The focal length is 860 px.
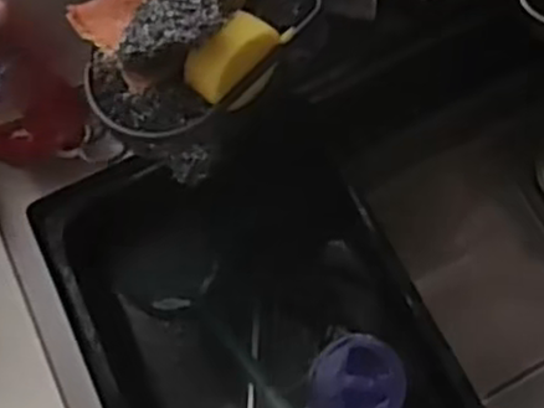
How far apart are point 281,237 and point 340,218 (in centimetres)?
5.6

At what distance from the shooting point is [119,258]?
0.771m

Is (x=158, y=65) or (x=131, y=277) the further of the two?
(x=131, y=277)

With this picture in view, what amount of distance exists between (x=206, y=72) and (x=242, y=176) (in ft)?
0.687

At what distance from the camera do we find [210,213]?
77.9 cm

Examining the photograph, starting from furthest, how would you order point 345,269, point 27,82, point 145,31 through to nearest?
1. point 345,269
2. point 27,82
3. point 145,31

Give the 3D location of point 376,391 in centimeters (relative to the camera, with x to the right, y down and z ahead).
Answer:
(8.7, 15.3, 71.6)

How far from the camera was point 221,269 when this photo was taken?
0.781 meters

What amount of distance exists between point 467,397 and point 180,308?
261 millimetres

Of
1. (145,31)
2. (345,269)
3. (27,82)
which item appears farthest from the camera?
(345,269)

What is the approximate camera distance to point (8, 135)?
2.241ft

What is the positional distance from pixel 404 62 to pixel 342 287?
0.207 m

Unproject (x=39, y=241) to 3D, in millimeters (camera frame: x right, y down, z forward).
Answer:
(-182, 28, 715)

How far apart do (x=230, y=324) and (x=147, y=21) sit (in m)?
0.306

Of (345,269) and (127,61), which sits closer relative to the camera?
(127,61)

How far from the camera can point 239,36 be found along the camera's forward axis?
0.577m

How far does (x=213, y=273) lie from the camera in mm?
780

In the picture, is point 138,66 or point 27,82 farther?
point 27,82

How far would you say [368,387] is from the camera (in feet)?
2.357

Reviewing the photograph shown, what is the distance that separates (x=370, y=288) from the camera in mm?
764

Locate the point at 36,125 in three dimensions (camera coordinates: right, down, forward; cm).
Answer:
(-18.5, -6.4, 70.6)

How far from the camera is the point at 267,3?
615 millimetres

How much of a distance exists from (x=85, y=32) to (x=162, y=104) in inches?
3.00
